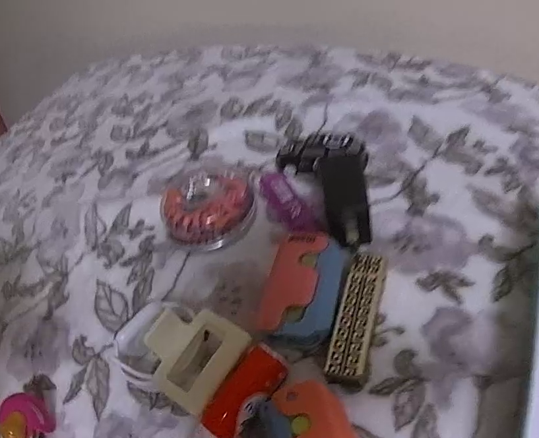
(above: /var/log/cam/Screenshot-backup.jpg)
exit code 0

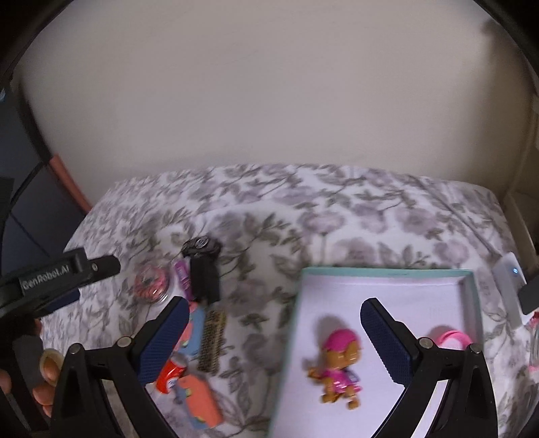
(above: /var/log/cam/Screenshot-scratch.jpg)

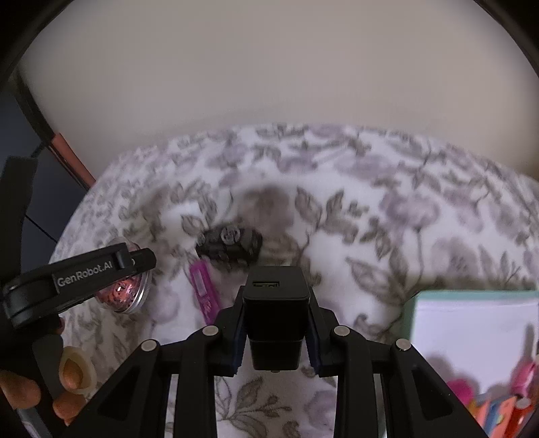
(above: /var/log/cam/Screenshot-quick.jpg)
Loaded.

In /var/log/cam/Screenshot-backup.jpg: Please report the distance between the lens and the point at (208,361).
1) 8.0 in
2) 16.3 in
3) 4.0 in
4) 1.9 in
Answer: 1
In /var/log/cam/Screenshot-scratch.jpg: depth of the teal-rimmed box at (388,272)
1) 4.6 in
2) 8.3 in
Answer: 2
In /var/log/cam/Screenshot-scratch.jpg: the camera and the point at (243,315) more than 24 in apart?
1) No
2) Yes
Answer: 1
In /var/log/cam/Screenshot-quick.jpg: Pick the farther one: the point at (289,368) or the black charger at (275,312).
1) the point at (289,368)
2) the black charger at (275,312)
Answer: 1
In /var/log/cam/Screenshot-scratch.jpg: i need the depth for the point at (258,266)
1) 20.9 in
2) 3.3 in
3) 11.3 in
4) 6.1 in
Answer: 3
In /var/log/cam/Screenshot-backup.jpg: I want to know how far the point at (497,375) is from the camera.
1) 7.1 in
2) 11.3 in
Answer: 1
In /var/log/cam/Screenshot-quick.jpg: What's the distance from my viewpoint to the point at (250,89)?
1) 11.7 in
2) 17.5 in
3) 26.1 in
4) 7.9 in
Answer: 1
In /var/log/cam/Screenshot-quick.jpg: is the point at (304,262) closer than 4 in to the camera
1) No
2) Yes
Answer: 1
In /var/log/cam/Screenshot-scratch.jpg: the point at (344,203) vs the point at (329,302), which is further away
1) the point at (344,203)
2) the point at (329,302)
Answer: 1
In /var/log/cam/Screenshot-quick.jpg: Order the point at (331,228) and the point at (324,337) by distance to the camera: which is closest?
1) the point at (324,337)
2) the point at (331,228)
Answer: 1
